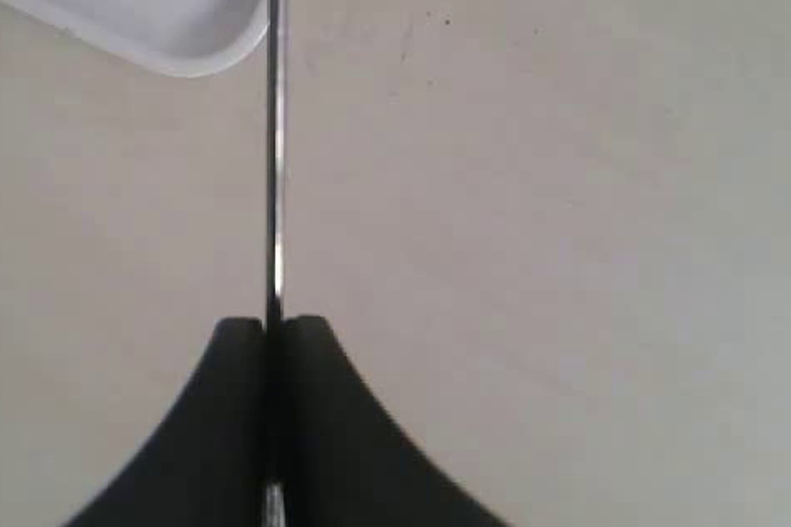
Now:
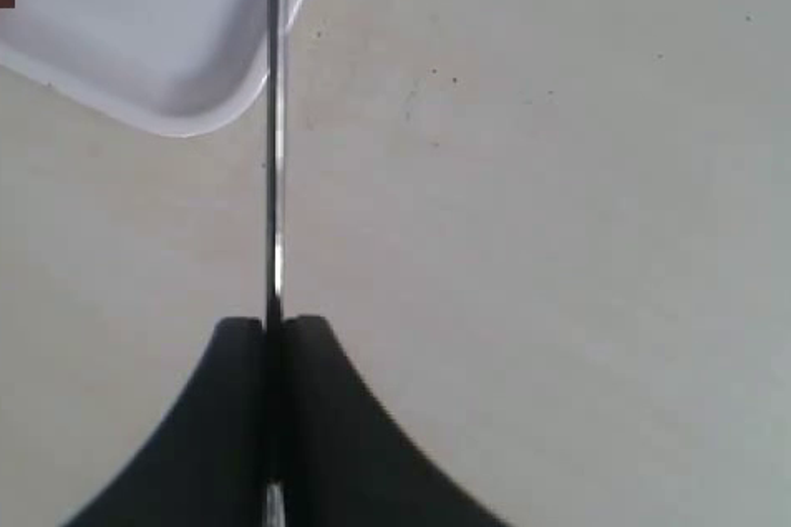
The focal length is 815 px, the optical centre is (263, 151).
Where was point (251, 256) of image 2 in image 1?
[256, 192]
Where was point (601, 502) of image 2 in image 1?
[586, 424]
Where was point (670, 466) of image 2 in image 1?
[652, 388]
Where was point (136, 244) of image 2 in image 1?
[147, 182]
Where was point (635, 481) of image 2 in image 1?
[619, 403]
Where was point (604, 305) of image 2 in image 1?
[589, 235]
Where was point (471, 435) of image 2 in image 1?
[464, 360]
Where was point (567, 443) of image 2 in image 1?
[555, 367]
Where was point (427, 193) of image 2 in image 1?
[422, 130]
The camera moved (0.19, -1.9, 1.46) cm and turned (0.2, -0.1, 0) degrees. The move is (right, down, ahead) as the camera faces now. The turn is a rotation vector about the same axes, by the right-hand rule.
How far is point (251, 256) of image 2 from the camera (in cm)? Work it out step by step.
In image 1: (256, 192)
Lens distortion: small
Without the rotation = (256, 192) rotated by (-0.2, 0.1, 0) degrees = (257, 195)
Parallax in y = 195 - 256 = -61 px
Pixels from centre = 195 - 151 = 44 px
Depth = (focal length * move down - pixels from centre * move ahead) / parallax = (815 * (-1.9) - 44 * 1.46) / (-61) = (-1548.5 - 64.24) / (-61) = -1612.74 / (-61) = 26.4 cm
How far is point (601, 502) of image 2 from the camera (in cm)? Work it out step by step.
In image 1: (586, 424)
Lens distortion: small
Without the rotation = (586, 424) rotated by (-0.2, 0.1, 0) degrees = (588, 427)
Parallax in y = 427 - 502 = -75 px
Pixels from centre = 427 - 151 = 276 px
Depth = (focal length * move down - pixels from centre * move ahead) / parallax = (815 * (-1.9) - 276 * 1.46) / (-75) = (-1548.5 - 402.96) / (-75) = -1951.46 / (-75) = 26.0 cm
